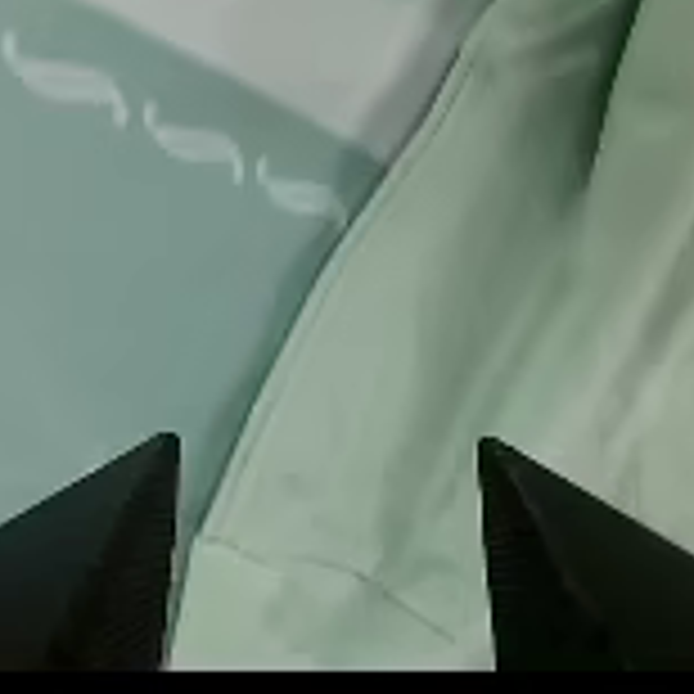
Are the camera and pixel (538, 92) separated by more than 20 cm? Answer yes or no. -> Yes
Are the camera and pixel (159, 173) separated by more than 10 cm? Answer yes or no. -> Yes
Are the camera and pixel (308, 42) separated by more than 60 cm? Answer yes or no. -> No
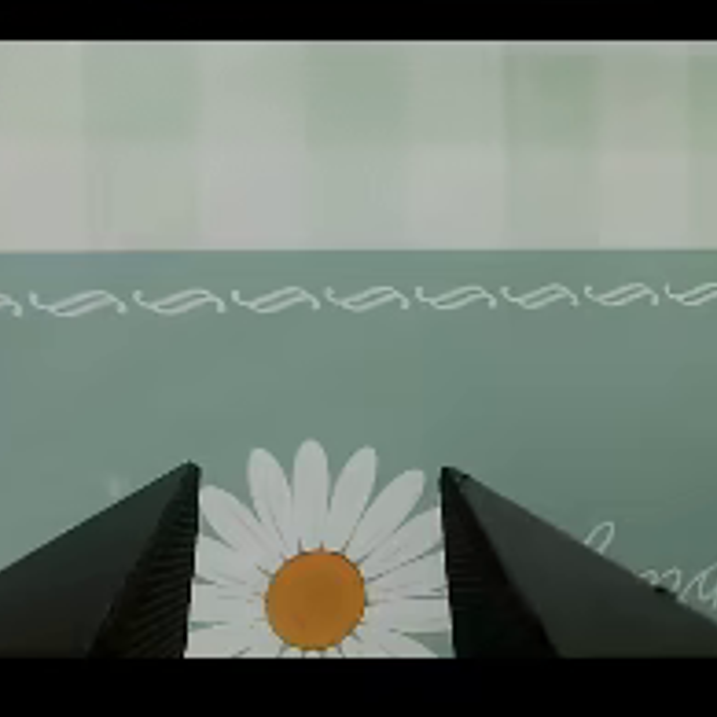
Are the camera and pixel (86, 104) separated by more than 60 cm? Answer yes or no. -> No
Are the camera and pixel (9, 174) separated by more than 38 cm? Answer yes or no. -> No
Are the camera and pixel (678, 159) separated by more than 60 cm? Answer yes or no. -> No
